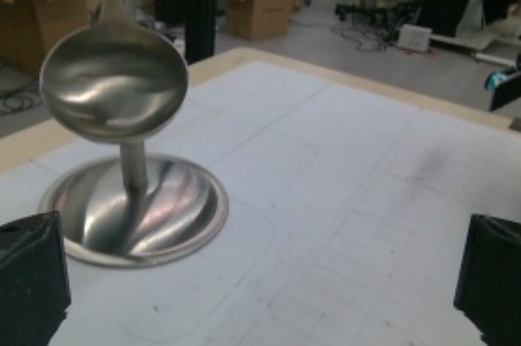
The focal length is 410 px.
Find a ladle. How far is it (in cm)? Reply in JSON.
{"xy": [113, 75], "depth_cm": 20.1}
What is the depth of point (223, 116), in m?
0.46
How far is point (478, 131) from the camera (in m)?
0.48
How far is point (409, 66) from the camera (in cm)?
273.5
